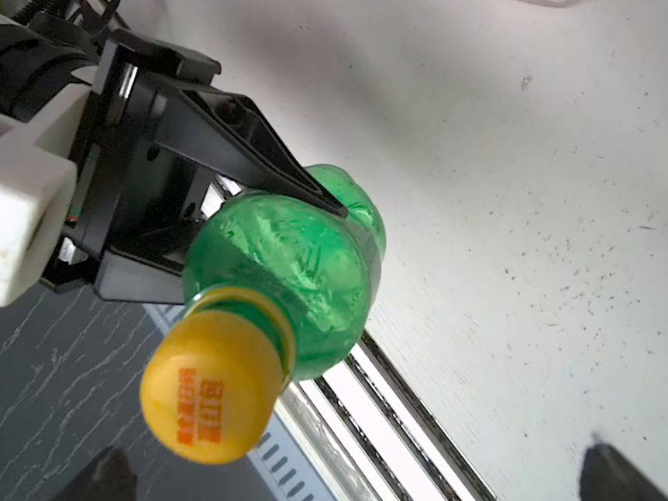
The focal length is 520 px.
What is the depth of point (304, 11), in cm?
44.6
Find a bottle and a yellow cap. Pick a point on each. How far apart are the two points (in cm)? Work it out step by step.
Bottle: pixel (281, 273), depth ≈ 15.9 cm
Yellow cap: pixel (215, 380), depth ≈ 10.9 cm
Gap in the image plane ≈ 1.4 cm
Depth gap = 15.9 − 10.9 = 5.0 cm
Total distance = √(gap in the image plane² + depth gap²) = √(1.4² + 5.0²) = 5.2 cm
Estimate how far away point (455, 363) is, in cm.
40.1
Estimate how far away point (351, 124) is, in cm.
43.1
